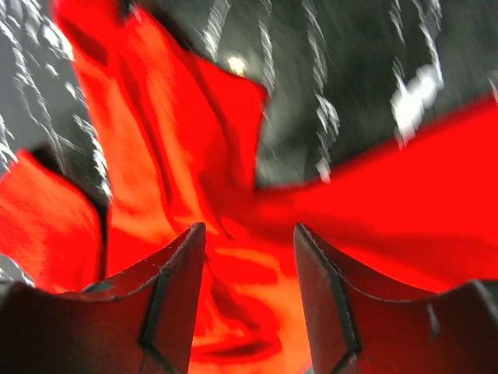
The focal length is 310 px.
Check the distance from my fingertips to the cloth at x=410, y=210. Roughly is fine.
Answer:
From the end effector fingertips to the cloth at x=410, y=210 it is 9cm.
